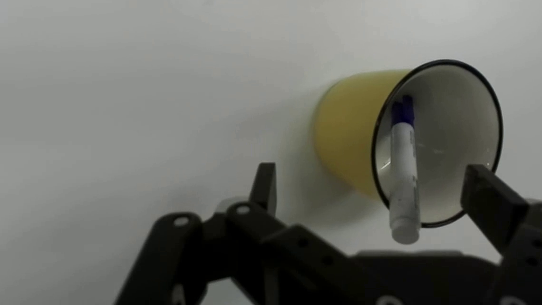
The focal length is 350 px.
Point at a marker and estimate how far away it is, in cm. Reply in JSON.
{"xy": [404, 211], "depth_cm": 17.1}
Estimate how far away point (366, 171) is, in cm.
18.6
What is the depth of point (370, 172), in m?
0.18
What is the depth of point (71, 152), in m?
0.19
